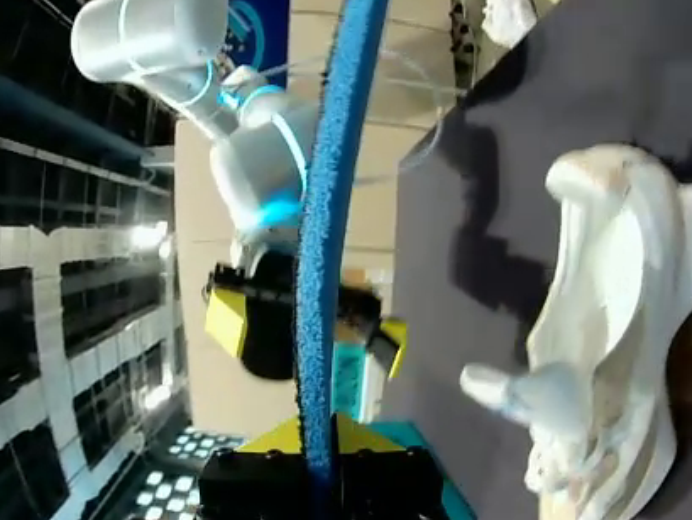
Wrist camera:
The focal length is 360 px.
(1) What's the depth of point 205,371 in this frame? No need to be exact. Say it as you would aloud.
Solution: eight feet
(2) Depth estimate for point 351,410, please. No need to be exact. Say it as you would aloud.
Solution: five feet
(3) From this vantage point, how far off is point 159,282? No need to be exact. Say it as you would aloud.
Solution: twenty-two feet
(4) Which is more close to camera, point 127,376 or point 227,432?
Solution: point 227,432
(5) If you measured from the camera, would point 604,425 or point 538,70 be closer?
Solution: point 604,425
